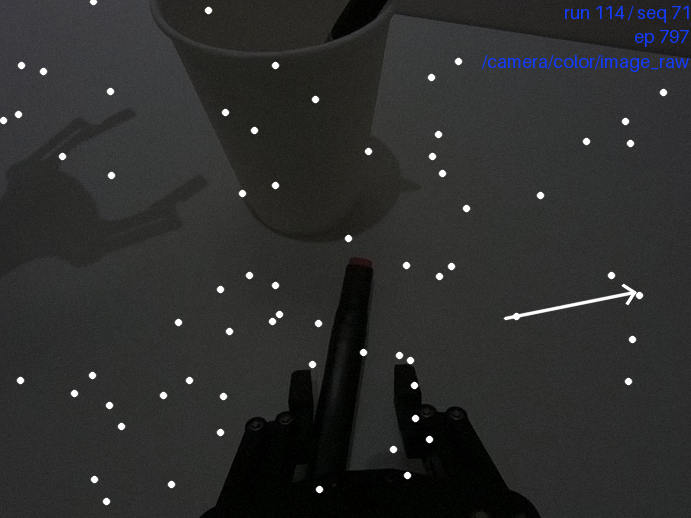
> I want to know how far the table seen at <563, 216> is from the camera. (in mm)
~242 mm
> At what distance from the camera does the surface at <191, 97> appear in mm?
~294 mm
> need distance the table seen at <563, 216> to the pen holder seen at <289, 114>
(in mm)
~171 mm
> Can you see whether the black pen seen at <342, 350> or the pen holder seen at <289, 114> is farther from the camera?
The black pen
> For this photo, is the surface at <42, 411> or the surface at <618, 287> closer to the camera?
The surface at <42, 411>
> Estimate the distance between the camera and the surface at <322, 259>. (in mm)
~225 mm
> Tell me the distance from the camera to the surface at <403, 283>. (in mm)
~219 mm
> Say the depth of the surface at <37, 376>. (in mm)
~192 mm
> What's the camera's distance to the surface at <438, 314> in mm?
~209 mm
